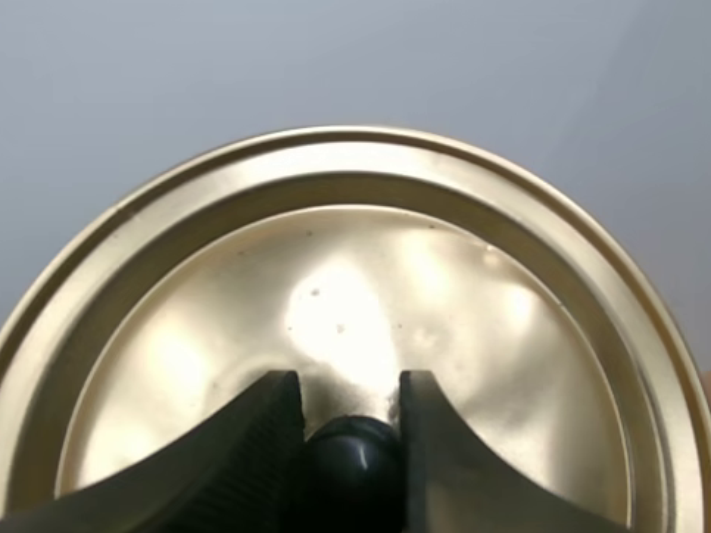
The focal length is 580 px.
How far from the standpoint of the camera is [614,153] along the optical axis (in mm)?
491

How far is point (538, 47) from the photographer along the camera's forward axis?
43.5 cm

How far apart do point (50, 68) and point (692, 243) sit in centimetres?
56.9

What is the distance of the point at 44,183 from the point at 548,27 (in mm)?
371

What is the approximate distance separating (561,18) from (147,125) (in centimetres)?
31.8

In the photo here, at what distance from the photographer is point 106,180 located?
0.37m

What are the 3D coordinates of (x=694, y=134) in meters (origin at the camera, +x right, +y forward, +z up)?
(0.323, 0.513, 0.126)

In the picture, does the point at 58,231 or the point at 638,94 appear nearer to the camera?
the point at 58,231

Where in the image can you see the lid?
(373, 267)

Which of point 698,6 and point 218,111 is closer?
point 218,111

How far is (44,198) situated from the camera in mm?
361

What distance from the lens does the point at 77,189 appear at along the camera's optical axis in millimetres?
365

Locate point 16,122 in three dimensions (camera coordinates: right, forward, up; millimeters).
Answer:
(-193, 343, 82)

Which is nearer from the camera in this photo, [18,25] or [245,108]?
[18,25]

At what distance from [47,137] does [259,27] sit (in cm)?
14.3

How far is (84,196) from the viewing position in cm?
36.7

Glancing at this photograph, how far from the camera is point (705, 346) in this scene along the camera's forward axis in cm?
61.1

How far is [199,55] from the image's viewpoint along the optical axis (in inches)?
14.24
